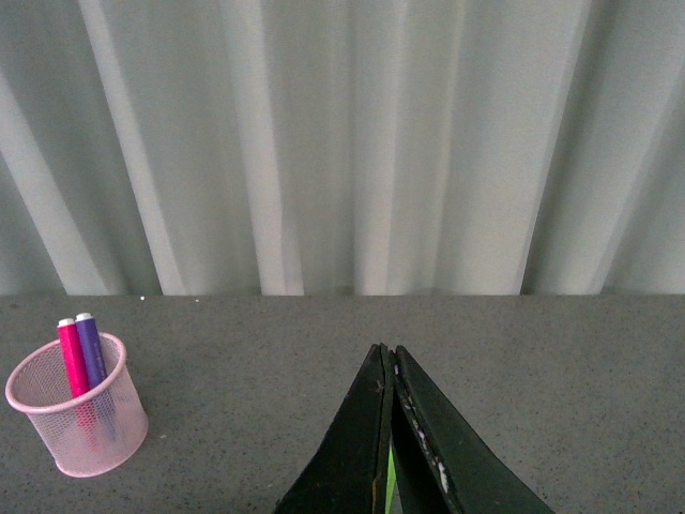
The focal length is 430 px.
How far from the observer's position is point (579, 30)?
429mm

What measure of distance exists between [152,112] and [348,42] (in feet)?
0.77

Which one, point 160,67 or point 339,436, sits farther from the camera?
point 160,67

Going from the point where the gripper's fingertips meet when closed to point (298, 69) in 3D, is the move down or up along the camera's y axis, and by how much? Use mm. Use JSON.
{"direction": "up", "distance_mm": 240}

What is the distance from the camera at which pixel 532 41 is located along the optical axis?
442 mm

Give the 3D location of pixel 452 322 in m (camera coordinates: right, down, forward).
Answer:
(0.143, 0.079, 0.557)

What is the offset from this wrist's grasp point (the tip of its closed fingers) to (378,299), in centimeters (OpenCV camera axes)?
(4.2, 2.9, 50.3)

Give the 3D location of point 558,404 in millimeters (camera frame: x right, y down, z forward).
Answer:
(225, 148, 441)

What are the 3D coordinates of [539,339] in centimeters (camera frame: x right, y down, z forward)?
(24.3, 9.6, 52.4)

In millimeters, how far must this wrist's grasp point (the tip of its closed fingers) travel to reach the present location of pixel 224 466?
350

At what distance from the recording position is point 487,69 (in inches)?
18.64

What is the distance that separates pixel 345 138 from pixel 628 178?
34.9cm

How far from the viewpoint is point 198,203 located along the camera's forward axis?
56.5cm

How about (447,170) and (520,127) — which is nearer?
(520,127)

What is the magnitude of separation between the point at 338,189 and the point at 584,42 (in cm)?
33.6

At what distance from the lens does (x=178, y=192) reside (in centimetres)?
53.8

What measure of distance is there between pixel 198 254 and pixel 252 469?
31.6 centimetres

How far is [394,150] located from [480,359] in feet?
0.87

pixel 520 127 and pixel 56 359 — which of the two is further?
pixel 520 127

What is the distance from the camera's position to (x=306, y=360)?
50.2 cm

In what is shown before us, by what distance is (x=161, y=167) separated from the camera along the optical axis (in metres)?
0.51

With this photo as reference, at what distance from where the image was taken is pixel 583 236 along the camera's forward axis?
1.863 feet

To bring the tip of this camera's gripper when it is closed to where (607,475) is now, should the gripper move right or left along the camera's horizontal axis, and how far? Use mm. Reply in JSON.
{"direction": "right", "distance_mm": 226}

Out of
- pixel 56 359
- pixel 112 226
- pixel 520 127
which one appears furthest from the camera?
pixel 112 226

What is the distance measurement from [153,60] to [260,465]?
1.404ft

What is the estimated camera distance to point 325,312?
1.901 ft

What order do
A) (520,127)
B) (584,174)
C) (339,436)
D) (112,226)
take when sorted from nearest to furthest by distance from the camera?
1. (339,436)
2. (520,127)
3. (584,174)
4. (112,226)
